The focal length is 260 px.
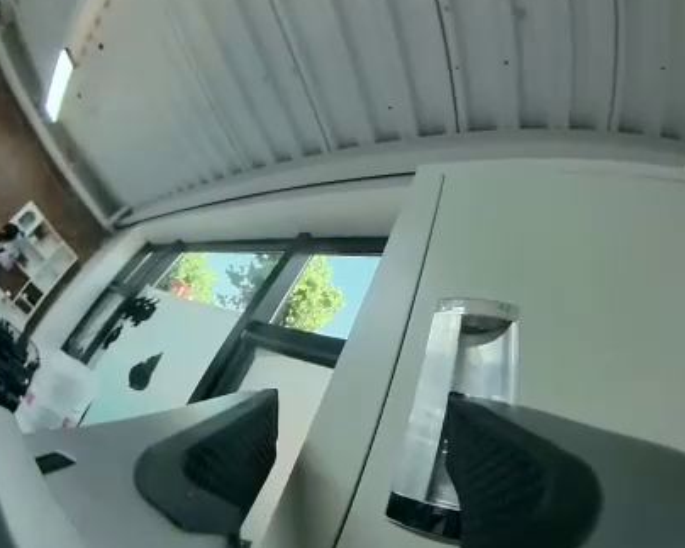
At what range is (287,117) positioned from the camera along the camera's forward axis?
1.366m

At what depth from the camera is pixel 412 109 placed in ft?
3.580

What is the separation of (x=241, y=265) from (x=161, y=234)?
5.115 ft

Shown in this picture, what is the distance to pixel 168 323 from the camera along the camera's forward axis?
1594 millimetres

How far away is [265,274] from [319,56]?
1.232 m

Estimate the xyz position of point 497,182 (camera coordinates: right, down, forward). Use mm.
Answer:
(137, -81, 198)

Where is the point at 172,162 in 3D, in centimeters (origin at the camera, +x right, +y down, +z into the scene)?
(-157.2, -101.5, 203.7)

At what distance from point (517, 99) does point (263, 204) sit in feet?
4.778

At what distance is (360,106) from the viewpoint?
117.9cm

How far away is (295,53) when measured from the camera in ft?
3.467

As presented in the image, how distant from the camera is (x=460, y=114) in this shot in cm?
101.7

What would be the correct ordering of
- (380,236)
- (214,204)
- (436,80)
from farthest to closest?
(214,204)
(380,236)
(436,80)

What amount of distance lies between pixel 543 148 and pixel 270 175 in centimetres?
145.8

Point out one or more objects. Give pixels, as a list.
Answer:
- handle (431, 402)

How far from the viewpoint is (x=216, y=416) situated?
0.068 m

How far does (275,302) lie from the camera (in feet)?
4.344

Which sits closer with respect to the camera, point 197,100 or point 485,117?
point 485,117

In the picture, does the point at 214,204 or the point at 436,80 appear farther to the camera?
the point at 214,204
